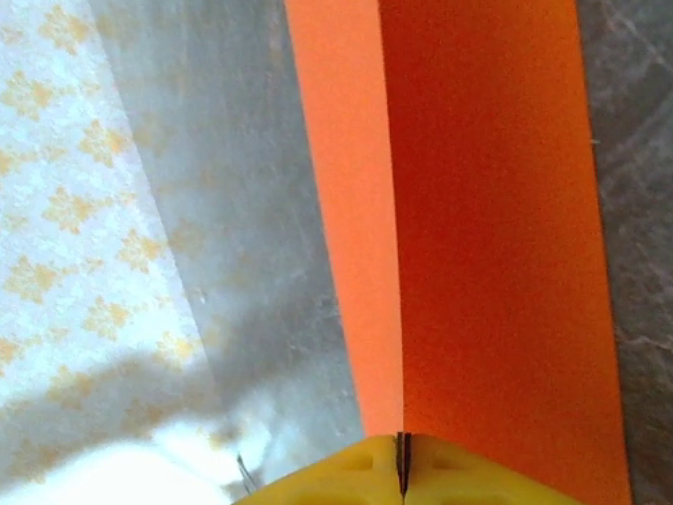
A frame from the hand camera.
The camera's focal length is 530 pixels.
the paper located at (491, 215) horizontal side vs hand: Right.
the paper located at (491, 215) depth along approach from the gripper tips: 11 mm.
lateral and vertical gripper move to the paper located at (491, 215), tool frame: Right by 13 mm; up by 42 mm.
